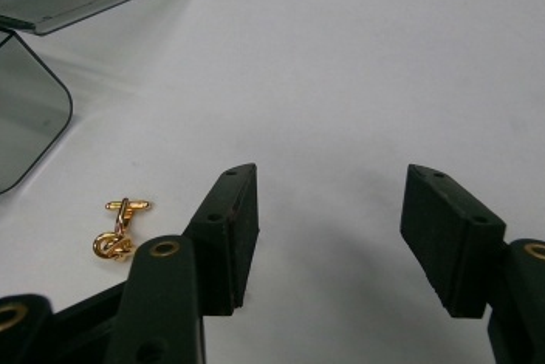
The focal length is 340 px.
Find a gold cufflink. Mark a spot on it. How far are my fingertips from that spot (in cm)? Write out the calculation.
Where the fingertips would meet: pixel (328, 197), depth ≈ 11.2 cm
Gold cufflink: pixel (113, 247), depth ≈ 12.2 cm
Forward = object depth - fingertip depth = 12.2 - 11.2 = 1.0 cm
Right of the fingertips ≈ -7.7 cm
Down from the fingertips ≈ 1.9 cm
Straight-line distance = √(forward² + right² + down²) = √(1.0² + (-7.7)² + 1.9²) = 8.0 cm
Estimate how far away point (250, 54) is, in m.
0.179
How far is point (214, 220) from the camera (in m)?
0.073
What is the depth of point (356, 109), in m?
0.157
